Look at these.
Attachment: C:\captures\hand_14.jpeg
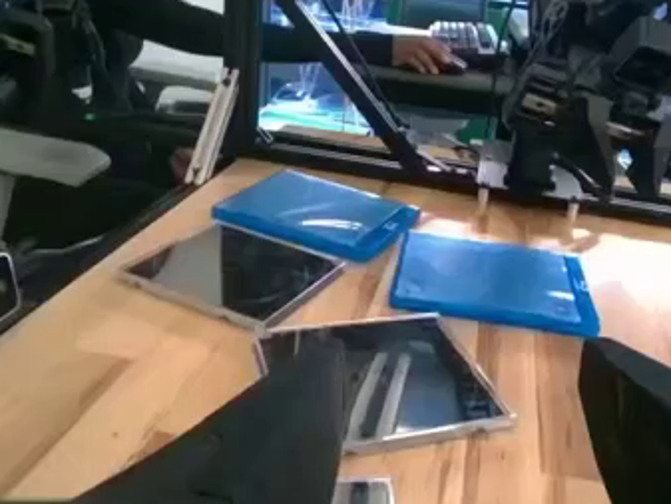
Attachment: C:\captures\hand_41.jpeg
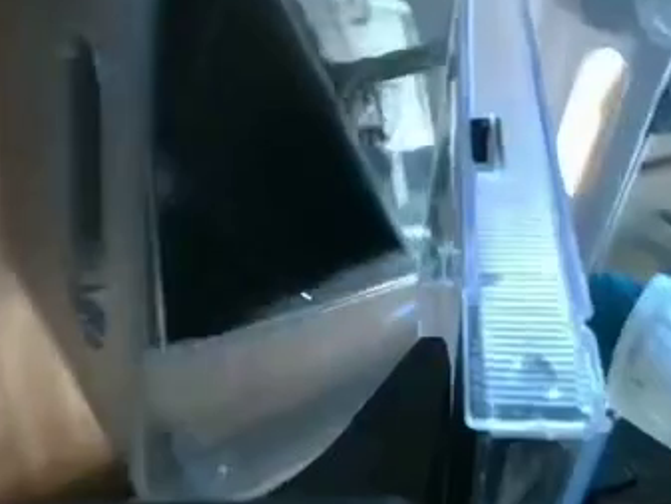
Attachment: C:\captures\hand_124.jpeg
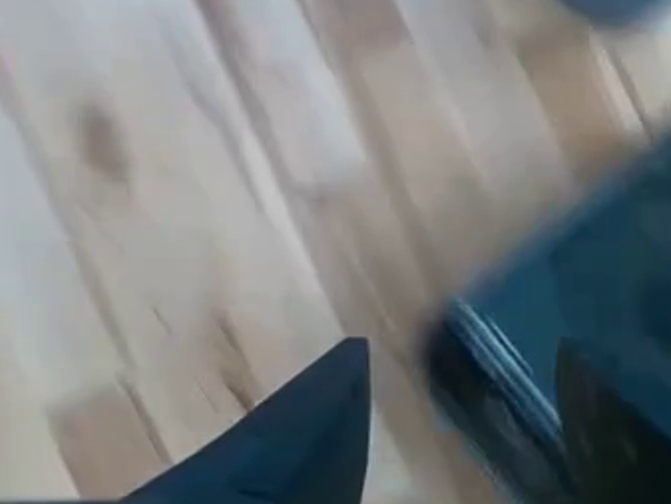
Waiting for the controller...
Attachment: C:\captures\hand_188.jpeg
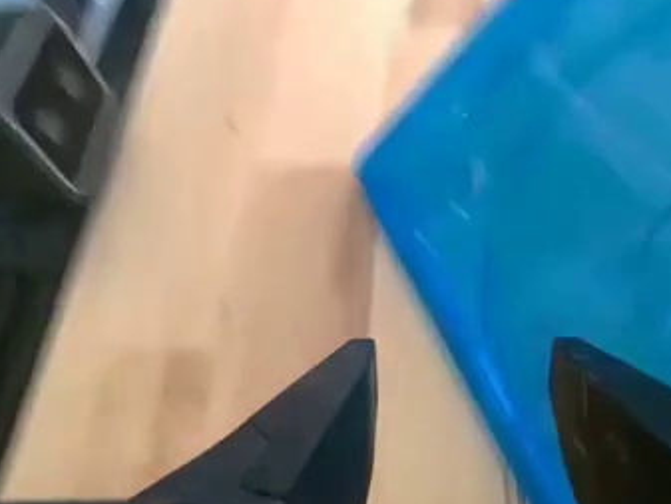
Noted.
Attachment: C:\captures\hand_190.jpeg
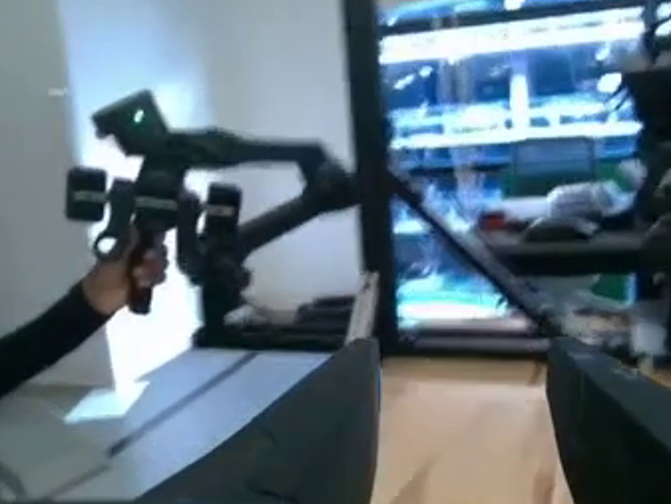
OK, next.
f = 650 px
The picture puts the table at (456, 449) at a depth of 56.2 cm.
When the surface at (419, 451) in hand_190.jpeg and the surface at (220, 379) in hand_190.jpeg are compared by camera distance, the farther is the surface at (220, 379) in hand_190.jpeg.
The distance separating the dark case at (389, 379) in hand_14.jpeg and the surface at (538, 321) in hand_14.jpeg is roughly 14.9 cm.
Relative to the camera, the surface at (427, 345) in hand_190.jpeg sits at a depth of 79.5 cm.
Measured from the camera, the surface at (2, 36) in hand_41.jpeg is 14.6 cm away.
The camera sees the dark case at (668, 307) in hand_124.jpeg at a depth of 23.8 cm.
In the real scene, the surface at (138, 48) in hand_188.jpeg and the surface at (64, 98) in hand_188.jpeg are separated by 6.5 cm, point to point.
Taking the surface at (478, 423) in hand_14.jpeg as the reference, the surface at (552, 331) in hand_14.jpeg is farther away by 11.0 cm.
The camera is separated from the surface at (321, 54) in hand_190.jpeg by 299.7 cm.
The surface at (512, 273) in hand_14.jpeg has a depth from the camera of 56.2 cm.
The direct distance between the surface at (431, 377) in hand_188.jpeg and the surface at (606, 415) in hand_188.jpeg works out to 9.9 cm.
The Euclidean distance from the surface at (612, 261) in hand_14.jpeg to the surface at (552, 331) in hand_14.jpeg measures 17.1 cm.
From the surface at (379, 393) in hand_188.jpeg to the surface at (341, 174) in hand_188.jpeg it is 7.8 cm.
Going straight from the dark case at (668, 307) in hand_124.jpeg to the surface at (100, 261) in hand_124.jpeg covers 24.0 cm.
